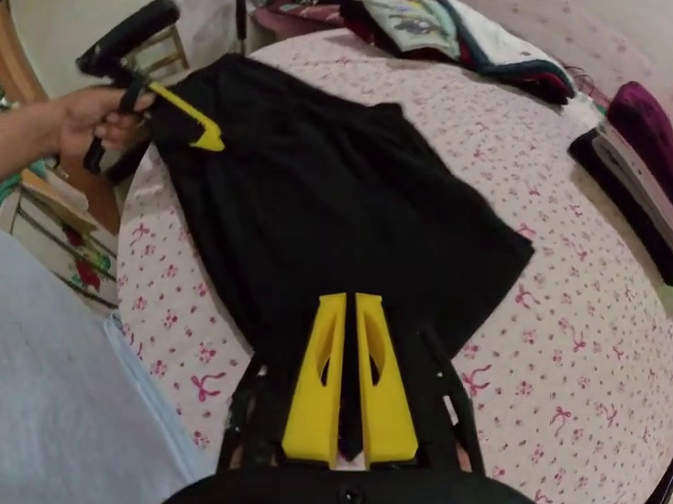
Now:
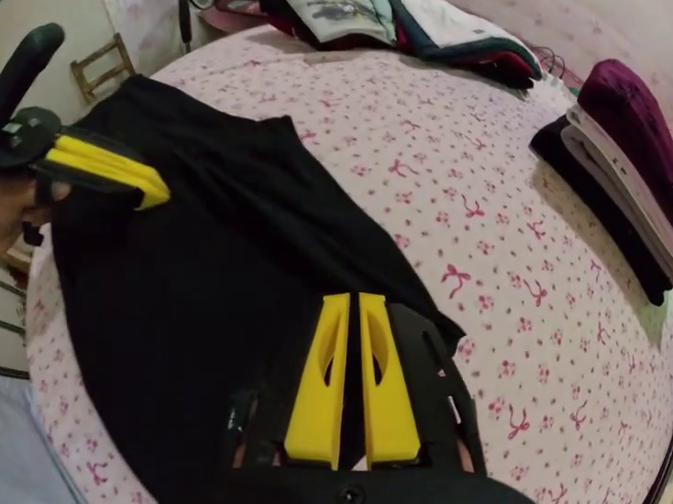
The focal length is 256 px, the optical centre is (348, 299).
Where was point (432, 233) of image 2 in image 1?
[509, 200]
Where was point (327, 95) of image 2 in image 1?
[416, 95]
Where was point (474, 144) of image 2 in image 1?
[528, 145]
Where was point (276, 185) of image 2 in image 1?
[404, 151]
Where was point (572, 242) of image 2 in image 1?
[602, 224]
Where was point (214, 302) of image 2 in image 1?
[365, 223]
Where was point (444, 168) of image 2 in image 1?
[509, 160]
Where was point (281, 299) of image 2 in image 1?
[418, 226]
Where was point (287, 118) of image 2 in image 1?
[397, 106]
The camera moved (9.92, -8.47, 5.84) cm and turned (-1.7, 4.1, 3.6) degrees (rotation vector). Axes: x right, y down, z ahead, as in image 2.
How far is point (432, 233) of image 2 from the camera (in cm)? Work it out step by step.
Same point in image 1: (509, 200)
Lens distortion: too large to triangulate
Depth by eye ~ 23.3 cm
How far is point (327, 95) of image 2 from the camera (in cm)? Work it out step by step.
Same point in image 1: (416, 95)
Lens distortion: too large to triangulate
Depth by eye ~ 29.5 cm
